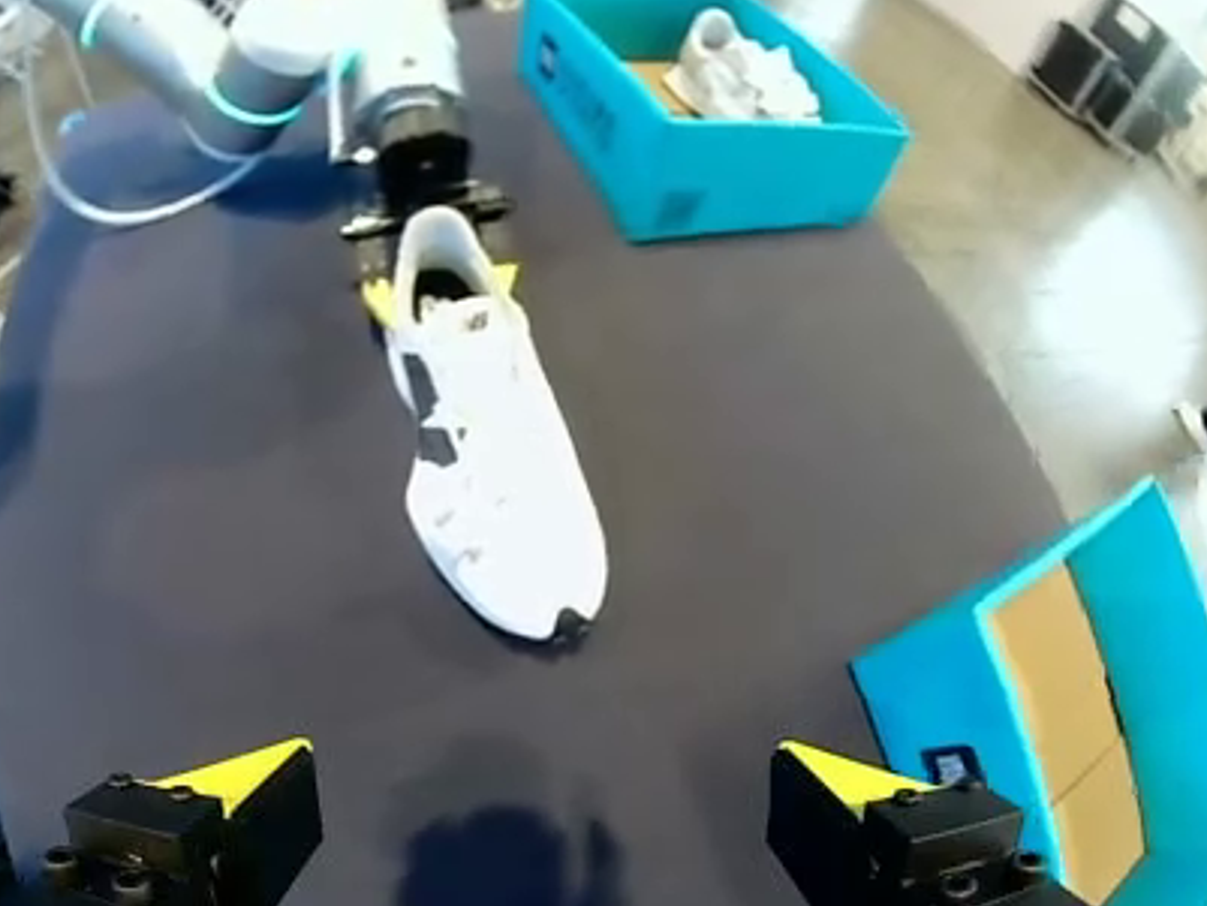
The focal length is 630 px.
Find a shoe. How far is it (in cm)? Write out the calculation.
Pixel: (501, 507)
Opposite edges: (417, 453), (556, 403)
Size in the image = √((556 − 417)² + (453 − 403)²) = 148 px
Physical size ≈ 9.1 cm
Depth = focal length × physical size / size in the image = 630 × 9.1 / 148 = 38.7 cm
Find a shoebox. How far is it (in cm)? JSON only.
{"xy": [681, 176], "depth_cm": 47.5}
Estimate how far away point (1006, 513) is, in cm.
47.9
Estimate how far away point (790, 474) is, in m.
0.468
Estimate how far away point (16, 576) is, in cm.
37.5
